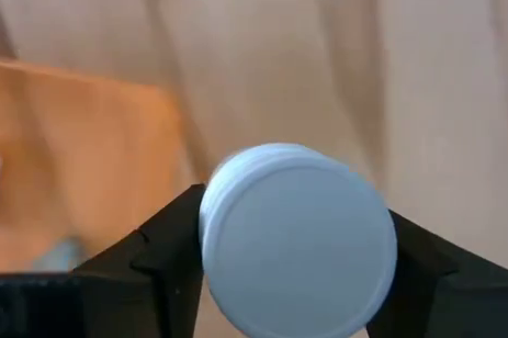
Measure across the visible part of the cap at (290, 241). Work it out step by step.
Real span ≈ 3.8 cm
Opposite edges: (201, 241), (395, 241)
Apparent span = 395 - 201 = 194 px
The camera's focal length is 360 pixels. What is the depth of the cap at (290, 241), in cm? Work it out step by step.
Depth = focal length × real span / apparent span = 360 × 3.8 / 194 = 7.1 cm
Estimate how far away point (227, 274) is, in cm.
6.8
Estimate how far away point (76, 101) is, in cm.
22.3
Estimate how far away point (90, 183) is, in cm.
23.1
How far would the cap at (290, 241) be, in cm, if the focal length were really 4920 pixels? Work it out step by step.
Depth = focal length × real span / apparent span = 4920 × 3.8 / 194 = 96.4 cm
